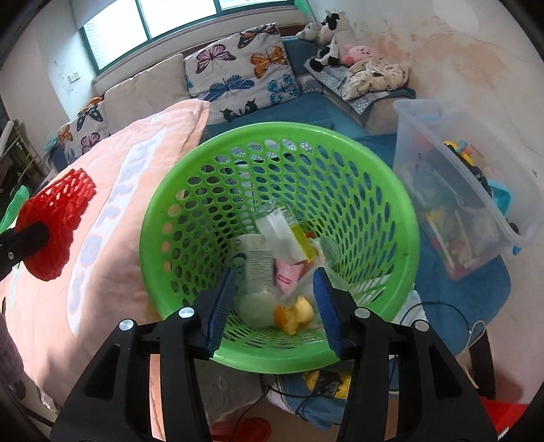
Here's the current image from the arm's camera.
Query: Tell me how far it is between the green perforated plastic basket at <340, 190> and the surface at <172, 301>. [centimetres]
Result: 24.1 cm
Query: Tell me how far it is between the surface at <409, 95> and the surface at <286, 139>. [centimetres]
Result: 71.8 cm
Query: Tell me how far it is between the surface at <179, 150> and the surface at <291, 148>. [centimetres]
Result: 17.7 cm
